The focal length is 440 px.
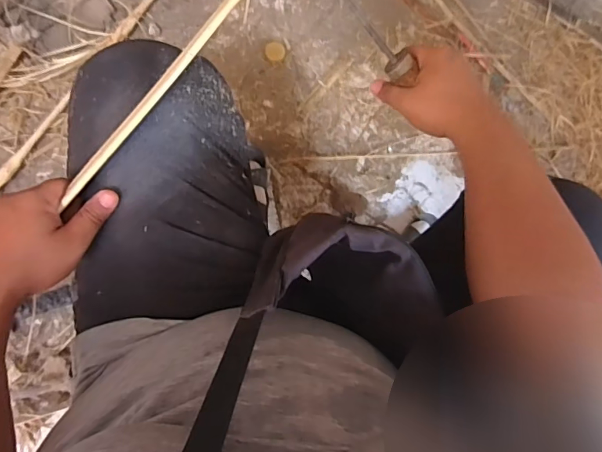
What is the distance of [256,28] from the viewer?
34.61 inches

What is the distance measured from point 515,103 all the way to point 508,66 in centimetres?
7.4

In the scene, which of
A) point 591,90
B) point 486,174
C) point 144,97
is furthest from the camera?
point 591,90

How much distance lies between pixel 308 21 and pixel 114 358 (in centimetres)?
72.7

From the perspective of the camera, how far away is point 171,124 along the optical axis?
0.44 meters

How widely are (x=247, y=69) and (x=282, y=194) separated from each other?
0.25 m

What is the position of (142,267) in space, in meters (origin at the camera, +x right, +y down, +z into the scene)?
(-0.150, 0.040, 0.436)

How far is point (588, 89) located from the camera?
0.82 meters

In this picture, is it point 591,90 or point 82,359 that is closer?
point 82,359

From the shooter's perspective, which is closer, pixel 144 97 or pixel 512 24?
pixel 144 97

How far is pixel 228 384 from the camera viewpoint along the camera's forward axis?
0.26 m

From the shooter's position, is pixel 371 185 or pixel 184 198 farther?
pixel 371 185

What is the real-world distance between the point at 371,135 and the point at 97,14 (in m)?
0.56

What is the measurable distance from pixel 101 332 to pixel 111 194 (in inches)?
5.21

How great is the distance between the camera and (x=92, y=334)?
447mm

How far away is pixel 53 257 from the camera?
1.277 ft

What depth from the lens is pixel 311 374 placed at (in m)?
0.32

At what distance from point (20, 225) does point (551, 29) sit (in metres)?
0.97

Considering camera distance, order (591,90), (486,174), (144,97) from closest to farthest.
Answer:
(486,174) < (144,97) < (591,90)

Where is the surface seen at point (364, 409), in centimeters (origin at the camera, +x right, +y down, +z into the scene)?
(4.7, 13.3, 31.7)

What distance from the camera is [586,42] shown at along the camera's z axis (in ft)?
2.82

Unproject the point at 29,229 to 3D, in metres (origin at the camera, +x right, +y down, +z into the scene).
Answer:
(-0.220, 0.003, 0.378)

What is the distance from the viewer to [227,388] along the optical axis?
0.852 feet
